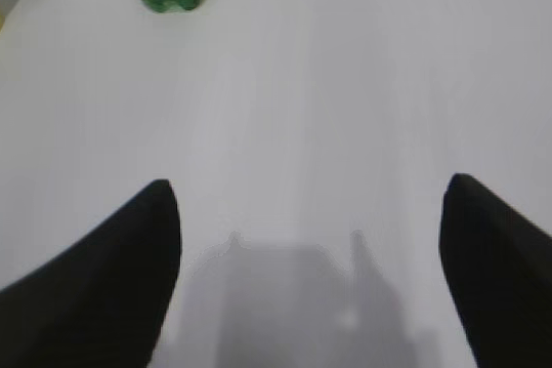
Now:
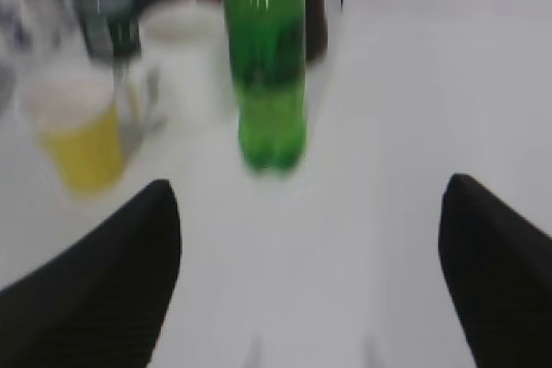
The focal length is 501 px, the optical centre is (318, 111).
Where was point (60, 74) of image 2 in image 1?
out of view
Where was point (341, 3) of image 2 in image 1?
out of view
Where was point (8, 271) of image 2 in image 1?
out of view
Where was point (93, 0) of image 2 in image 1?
out of view
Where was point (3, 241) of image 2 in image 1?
out of view
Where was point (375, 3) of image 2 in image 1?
out of view
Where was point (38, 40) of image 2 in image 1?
out of view
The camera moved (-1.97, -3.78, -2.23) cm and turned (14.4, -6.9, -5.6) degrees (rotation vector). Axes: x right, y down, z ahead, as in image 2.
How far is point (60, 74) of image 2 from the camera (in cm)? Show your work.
Same point in image 1: out of view, so can't triangulate
Estimated depth ≈ 42.2 cm
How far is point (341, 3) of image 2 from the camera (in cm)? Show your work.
Same point in image 1: out of view, so can't triangulate
Estimated depth ≈ 66.2 cm
